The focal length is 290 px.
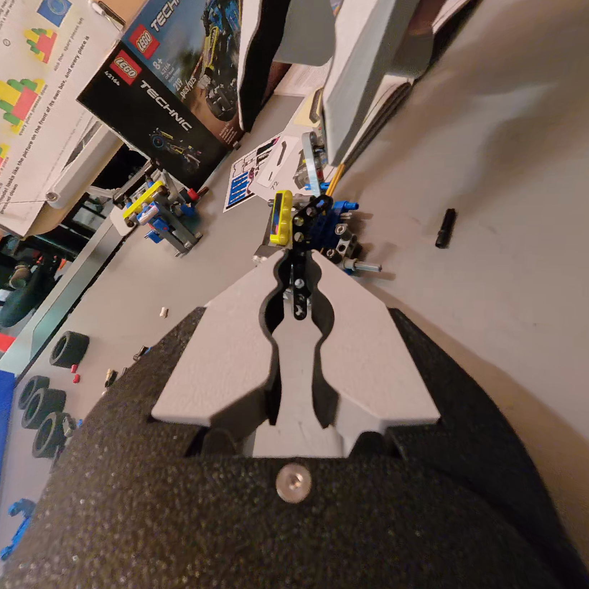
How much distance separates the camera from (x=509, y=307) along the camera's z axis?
0.128 metres

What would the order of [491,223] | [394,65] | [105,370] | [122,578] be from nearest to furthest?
[122,578] < [394,65] < [491,223] < [105,370]

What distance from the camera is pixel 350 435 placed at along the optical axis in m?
0.072

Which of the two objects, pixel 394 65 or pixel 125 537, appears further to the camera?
pixel 394 65

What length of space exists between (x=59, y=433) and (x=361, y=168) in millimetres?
385

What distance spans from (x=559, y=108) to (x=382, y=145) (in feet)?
0.323

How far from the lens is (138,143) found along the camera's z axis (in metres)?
0.304

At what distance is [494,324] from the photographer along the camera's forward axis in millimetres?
129

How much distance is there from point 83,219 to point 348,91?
3359 mm

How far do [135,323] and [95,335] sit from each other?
0.094m

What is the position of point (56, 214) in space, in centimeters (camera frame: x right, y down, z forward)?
(-30.7, -10.4, 37.1)

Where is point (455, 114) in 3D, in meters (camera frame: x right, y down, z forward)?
(0.106, -0.119, 0.185)

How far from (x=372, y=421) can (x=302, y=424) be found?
4.25 inches

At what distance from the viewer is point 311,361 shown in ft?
0.575

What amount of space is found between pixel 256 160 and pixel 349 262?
21.1 centimetres

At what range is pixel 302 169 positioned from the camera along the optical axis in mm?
250

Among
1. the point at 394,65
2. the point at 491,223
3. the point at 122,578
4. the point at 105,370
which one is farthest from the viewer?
the point at 105,370

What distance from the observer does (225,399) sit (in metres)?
0.069

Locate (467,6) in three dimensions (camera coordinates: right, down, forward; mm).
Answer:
(137, -228, 219)

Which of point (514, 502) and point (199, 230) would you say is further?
point (199, 230)

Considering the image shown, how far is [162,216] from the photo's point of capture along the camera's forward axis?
0.297 metres

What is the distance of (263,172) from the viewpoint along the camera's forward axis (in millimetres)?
290
